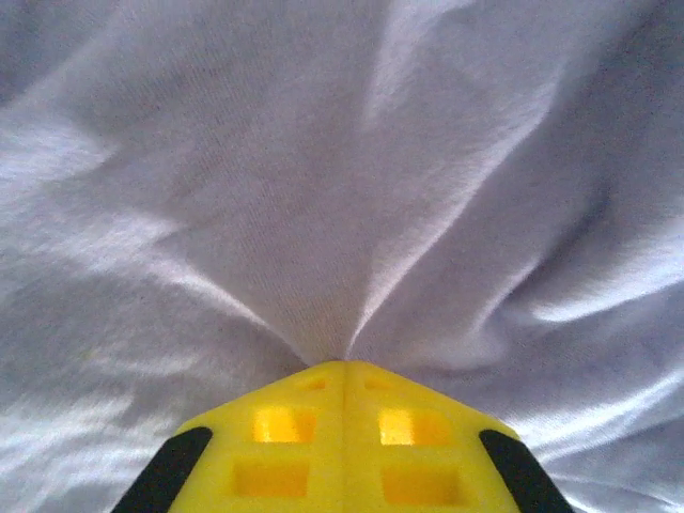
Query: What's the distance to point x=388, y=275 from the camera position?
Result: approx. 9.2 centimeters
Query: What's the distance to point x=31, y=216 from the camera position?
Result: approx. 7.2 centimeters
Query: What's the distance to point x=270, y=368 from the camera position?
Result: approx. 9.5 centimeters
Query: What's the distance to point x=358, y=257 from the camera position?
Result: approx. 8.9 centimeters
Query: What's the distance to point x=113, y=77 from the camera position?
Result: approx. 6.7 centimeters
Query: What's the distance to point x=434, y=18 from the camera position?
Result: approx. 7.4 centimeters
